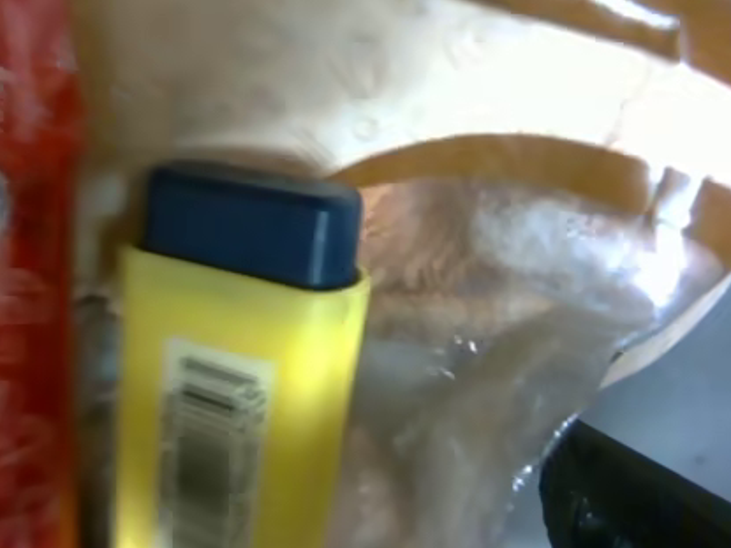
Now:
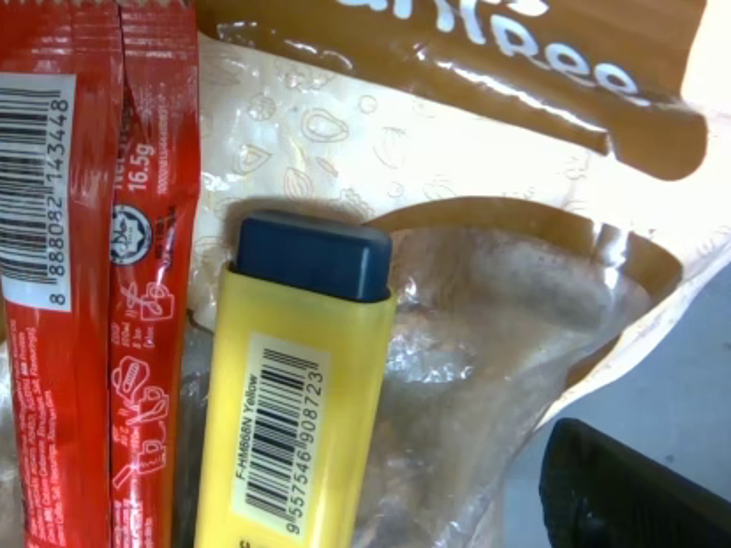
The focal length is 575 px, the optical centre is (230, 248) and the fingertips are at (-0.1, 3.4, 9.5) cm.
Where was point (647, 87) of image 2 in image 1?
out of view
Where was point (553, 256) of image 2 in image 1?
[589, 216]
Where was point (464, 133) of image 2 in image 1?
[464, 37]
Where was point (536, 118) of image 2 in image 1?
[572, 10]
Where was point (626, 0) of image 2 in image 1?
out of view
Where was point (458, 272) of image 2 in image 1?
[453, 239]
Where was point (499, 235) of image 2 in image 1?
[511, 188]
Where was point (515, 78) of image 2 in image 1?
out of view
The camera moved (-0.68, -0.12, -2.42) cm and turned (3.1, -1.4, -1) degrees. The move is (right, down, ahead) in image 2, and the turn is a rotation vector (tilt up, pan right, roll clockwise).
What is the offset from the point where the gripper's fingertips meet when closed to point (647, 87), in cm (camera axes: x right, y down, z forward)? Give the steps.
In image 1: out of view, so can't triangulate
Estimated depth ≈ 8.7 cm
Right of the camera = (x − centre x) × depth / focal length = (647 − 230) × 8.7 / 575 = 6.3 cm
Down from the camera = (y − centre y) × depth / focal length = (87 − 248) × 8.7 / 575 = -2.4 cm
Offset = (right, down, depth) − fingertips = (6.3, -2.4, 8.7) − (-0.1, 3.4, 9.5) = (6.4, -5.8, -0.8) cm
Would the fingertips close on that exact spot? no
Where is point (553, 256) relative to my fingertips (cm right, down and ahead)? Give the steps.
In image 1: (589, 216)
Lens distortion: small
Without the rotation = (589, 216) rotated by (-3.1, 1.4, 1) degrees = (609, 253)
Parallax in x = 609 − 553 = 56 px
Pixels from centre = 609 − 230 = 379 px
Depth = (focal length × move right − pixels from centre × move ahead) / parallax = (575 × (-0.68) − 379 × (-2.42)) / 56 = (-391 − (-917.18)) / 56 = 526.18 / 56 = 9.4 cm
Right of the camera = (x − centre x) × depth / focal length = (553 − 230) × 9.4 / 575 = 5.3 cm
Down from the camera = (y − centre y) × depth / focal length = (256 − 248) × 9.4 / 575 = 0.1 cm
Offset = (right, down, depth) − fingertips = (5.3, 0.1, 9.4) − (-0.1, 3.4, 9.5) = (5.4, -3.3, -0.1) cm
Would the fingertips close on that exact spot? no
